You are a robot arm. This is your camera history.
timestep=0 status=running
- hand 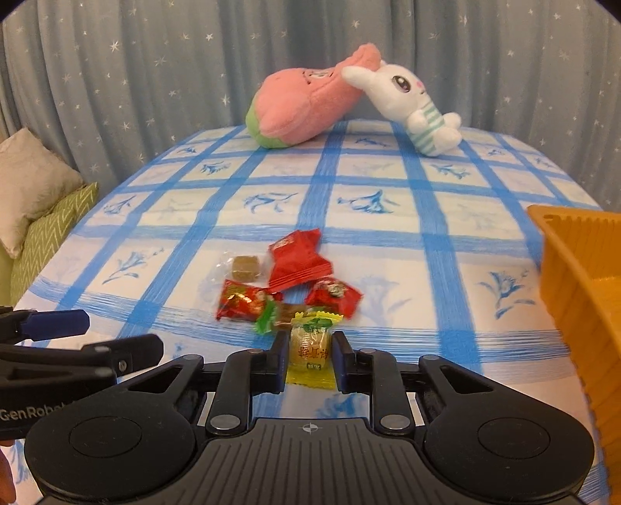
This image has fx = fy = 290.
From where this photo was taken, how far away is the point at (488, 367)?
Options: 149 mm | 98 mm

149 mm

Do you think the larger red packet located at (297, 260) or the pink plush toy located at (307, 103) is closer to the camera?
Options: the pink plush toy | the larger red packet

the larger red packet

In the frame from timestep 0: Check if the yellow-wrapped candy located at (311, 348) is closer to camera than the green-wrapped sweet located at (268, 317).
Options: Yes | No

Yes

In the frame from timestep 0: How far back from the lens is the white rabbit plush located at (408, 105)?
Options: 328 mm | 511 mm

328 mm

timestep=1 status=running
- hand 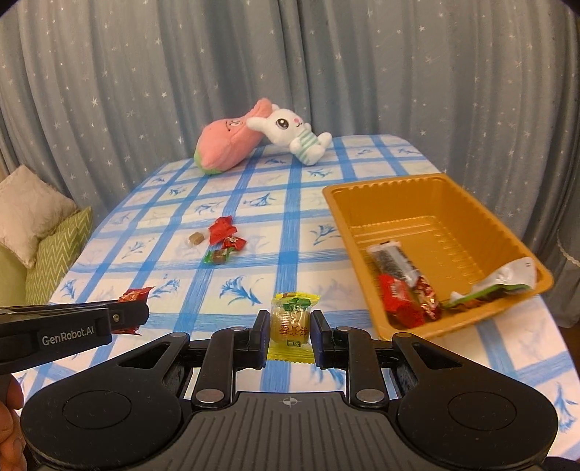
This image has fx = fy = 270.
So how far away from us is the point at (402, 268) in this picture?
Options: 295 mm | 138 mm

295 mm

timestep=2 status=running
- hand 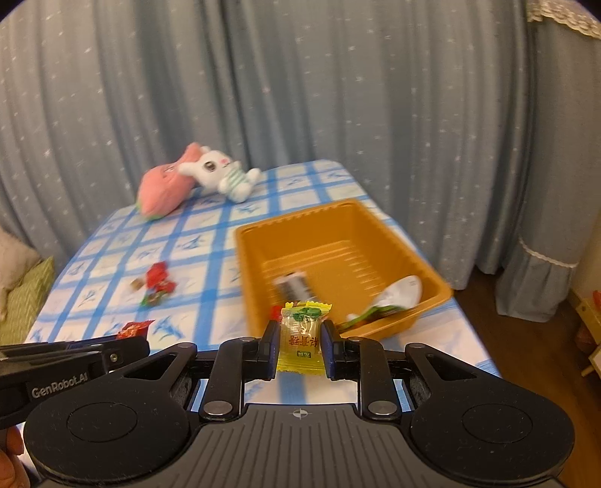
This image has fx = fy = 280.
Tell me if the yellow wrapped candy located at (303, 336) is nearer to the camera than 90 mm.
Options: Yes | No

No

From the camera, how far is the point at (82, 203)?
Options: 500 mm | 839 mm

839 mm

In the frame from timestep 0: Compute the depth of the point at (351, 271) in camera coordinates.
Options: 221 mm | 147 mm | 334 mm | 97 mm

221 mm

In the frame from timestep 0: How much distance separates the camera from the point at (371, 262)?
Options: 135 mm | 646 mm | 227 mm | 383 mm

227 mm

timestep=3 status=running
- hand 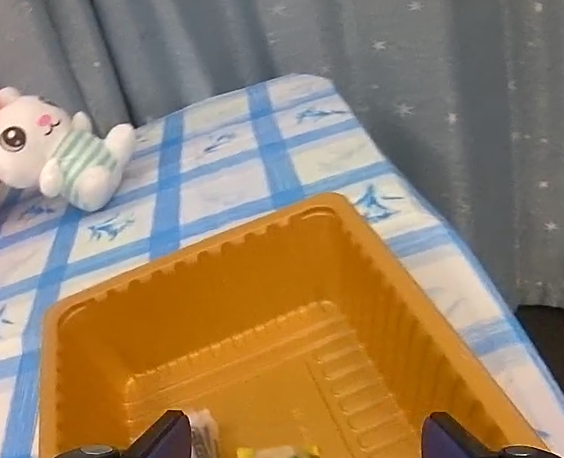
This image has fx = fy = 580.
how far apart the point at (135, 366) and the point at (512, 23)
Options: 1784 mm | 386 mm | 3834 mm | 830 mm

830 mm

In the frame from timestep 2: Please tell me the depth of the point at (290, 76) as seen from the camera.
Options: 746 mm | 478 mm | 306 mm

746 mm

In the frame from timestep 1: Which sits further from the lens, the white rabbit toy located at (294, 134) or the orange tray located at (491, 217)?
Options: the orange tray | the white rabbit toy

the white rabbit toy

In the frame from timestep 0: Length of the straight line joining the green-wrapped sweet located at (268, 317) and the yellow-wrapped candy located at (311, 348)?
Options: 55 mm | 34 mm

55 mm

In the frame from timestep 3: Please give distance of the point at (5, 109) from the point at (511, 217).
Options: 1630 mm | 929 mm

929 mm

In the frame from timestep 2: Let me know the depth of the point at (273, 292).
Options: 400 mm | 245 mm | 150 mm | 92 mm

400 mm

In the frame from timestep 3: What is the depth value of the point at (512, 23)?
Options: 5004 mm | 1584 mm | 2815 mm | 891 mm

891 mm

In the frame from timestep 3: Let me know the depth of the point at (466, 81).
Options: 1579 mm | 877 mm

877 mm

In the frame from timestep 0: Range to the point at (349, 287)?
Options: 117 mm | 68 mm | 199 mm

199 mm

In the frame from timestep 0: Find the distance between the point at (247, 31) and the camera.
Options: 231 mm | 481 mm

481 mm

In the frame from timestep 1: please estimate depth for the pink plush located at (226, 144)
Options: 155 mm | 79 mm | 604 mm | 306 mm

604 mm

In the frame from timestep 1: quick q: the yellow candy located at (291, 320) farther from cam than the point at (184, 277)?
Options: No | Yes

No

